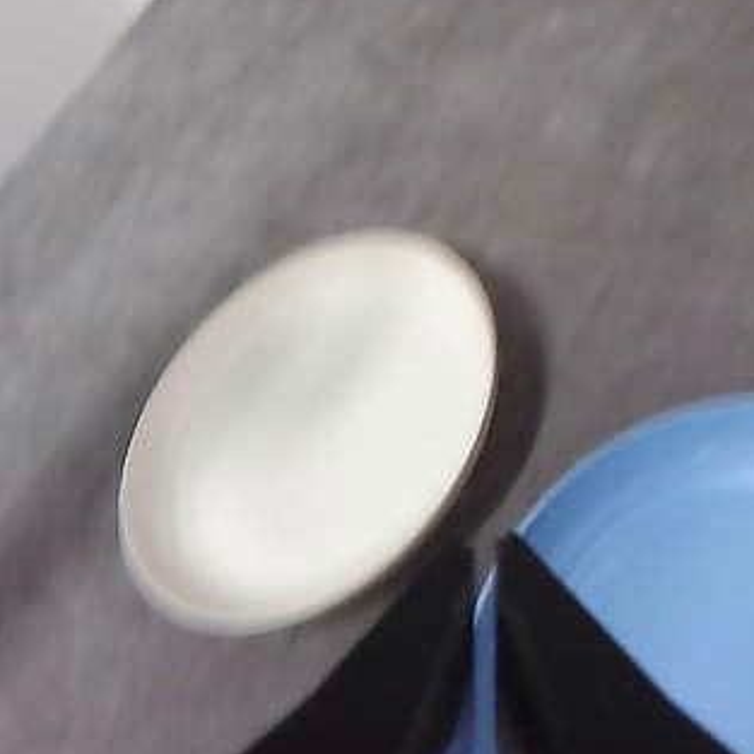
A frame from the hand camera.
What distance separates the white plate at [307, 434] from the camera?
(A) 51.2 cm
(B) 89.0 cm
(A)
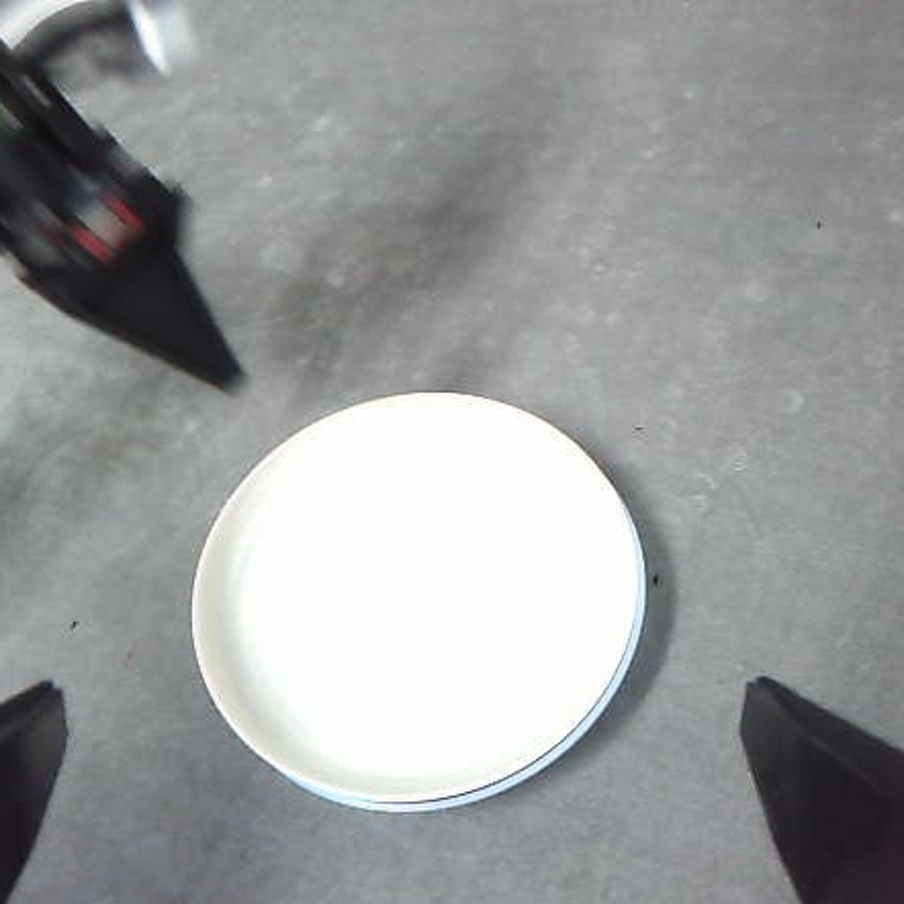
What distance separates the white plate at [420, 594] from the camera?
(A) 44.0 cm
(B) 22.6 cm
(A)
